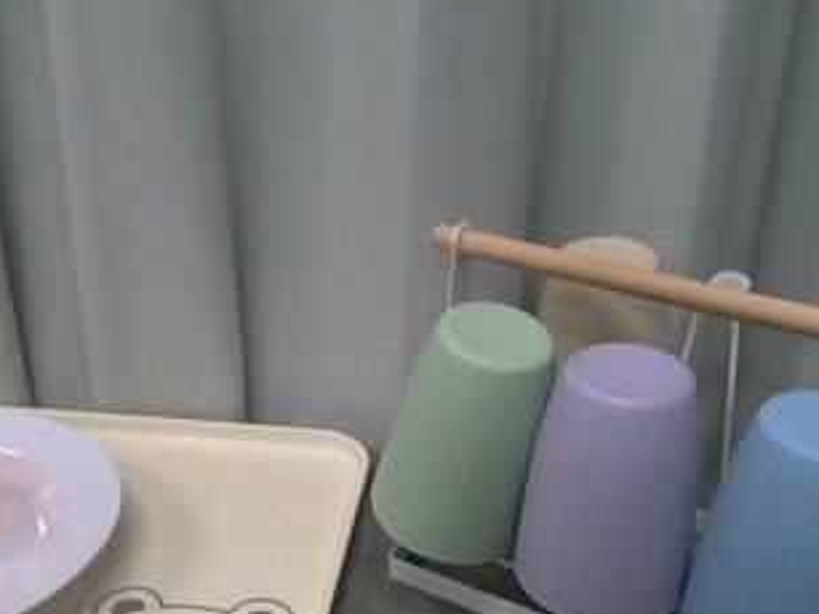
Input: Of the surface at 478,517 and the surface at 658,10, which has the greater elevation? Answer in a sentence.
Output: It's the surface at 658,10.
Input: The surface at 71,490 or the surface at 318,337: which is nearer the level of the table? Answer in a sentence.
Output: It's the surface at 71,490.
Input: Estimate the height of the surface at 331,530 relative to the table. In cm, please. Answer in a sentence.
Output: It's 0.0 centimetres up.
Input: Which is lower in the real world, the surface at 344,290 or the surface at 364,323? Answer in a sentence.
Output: It's the surface at 364,323.
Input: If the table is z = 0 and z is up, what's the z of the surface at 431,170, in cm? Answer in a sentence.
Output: Its height is 19.2 centimetres.
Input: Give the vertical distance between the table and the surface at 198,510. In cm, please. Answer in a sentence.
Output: Its height is 0.0 centimetres.
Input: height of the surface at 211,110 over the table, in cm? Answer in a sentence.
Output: It's 22.1 centimetres up.
